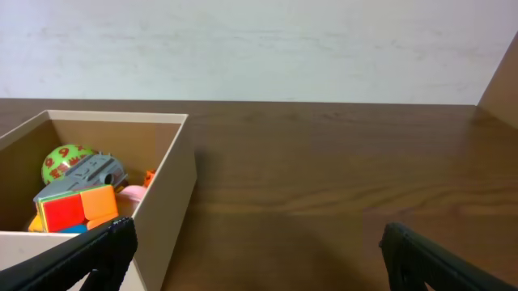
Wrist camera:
Identify whether the box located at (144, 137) is left or right of the gripper in the image.
Answer: left
So how far away from us is the box in this picture? I need it in inches.
Answer: approx. 13.6 in
How far must I push the gripper forward so the fingertips line up with the green ball? I need it in inches.
Answer: approx. 8.0 in
